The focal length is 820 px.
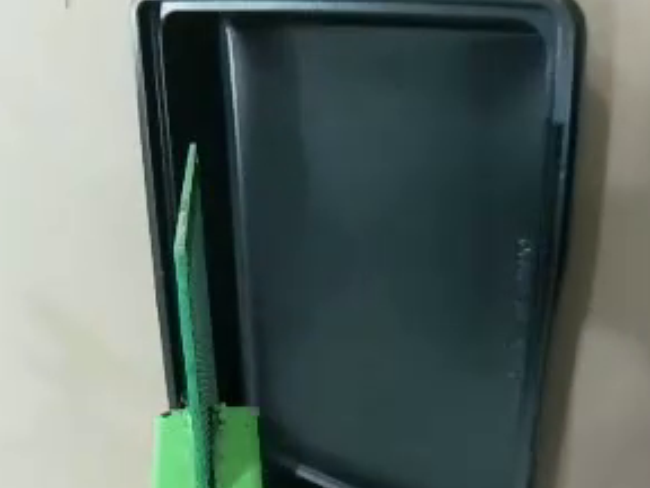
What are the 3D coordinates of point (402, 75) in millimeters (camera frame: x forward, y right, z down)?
(223, 22, -46)

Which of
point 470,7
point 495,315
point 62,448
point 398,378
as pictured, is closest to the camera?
point 470,7

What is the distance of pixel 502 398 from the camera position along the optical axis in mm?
234

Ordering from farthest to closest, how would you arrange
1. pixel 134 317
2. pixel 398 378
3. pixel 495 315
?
1. pixel 134 317
2. pixel 398 378
3. pixel 495 315

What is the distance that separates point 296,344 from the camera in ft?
0.92

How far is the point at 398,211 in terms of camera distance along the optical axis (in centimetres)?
23.8

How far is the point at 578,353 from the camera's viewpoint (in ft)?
0.71

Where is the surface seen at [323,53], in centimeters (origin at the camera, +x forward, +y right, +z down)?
(23.7, 0.0, -5.6)

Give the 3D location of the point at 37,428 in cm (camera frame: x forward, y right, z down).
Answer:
(42.8, -15.9, 10.3)

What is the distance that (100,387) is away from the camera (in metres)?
0.37

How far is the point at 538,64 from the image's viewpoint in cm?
19.8

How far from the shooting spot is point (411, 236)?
0.781ft

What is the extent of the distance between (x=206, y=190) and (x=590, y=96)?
0.13 metres

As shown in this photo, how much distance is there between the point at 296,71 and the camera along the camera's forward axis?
0.804 ft

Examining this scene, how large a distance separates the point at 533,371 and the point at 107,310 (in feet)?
0.69

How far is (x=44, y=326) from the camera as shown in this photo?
0.39 m

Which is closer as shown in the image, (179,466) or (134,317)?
(179,466)

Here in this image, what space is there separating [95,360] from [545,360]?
0.24 meters

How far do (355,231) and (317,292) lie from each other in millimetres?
28

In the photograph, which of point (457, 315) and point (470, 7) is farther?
point (457, 315)

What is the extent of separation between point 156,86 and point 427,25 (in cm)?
8.6

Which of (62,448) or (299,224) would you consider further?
(62,448)

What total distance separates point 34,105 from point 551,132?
0.24m
